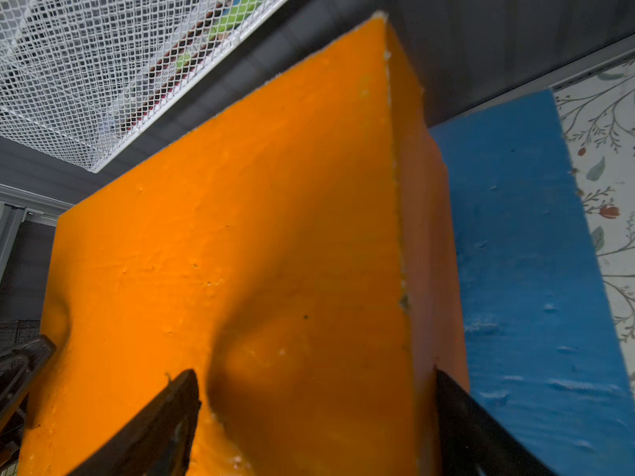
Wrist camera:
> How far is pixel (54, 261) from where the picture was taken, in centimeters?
The depth is 22.1 centimeters.
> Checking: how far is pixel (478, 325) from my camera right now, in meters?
It's roughly 0.162 meters from the lens.
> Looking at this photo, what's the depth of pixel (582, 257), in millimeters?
Depth: 144 millimeters.
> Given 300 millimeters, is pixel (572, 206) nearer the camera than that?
yes
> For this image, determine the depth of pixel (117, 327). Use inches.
Roughly 5.9 inches.
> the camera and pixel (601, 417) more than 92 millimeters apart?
yes
